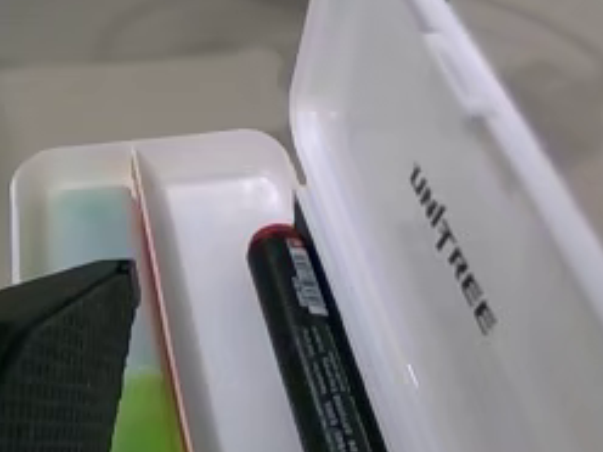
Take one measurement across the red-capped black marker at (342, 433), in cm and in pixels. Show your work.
Physical size: about 1.9 cm
Opposite edges: (301, 448), (375, 423)
Size in pixels = sqrt((375 - 301)^2 + (448 - 423)^2) = 78 px
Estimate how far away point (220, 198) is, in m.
0.309
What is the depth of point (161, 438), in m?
0.232
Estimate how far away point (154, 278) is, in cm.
27.6
